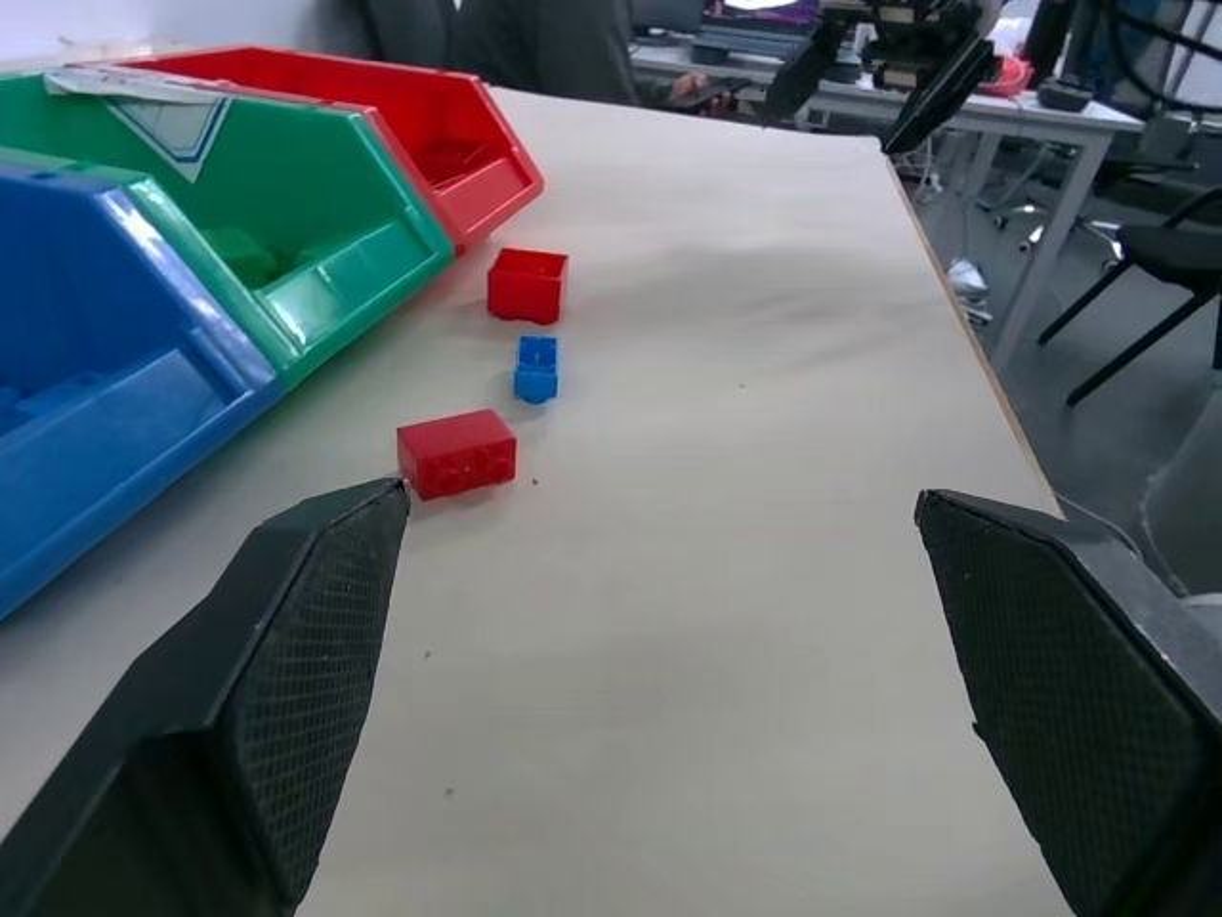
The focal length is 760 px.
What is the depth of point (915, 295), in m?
0.389
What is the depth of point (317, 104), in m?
0.303
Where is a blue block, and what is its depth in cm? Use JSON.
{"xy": [128, 373], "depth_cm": 18.6}
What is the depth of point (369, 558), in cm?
8.6
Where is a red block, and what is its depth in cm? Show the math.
Pixel: (461, 453)
Edge pixels: (400, 467), (515, 441)
Size in pixels = √((515 − 400)² + (467 − 441)²) = 118 px
Physical size ≈ 3.6 cm
Depth = focal length × physical size / size in pixels = 760 × 3.6 / 118 = 23.2 cm
